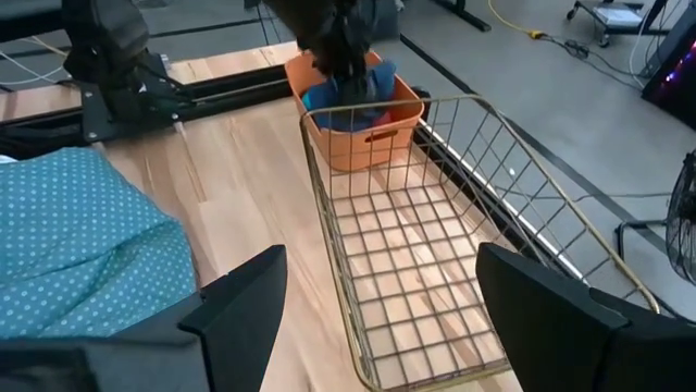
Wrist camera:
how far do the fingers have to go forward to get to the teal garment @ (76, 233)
about 8.0 inches
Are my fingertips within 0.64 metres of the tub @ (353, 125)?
yes
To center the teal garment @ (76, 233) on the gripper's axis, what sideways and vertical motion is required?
left 10.9 inches, down 3.7 inches
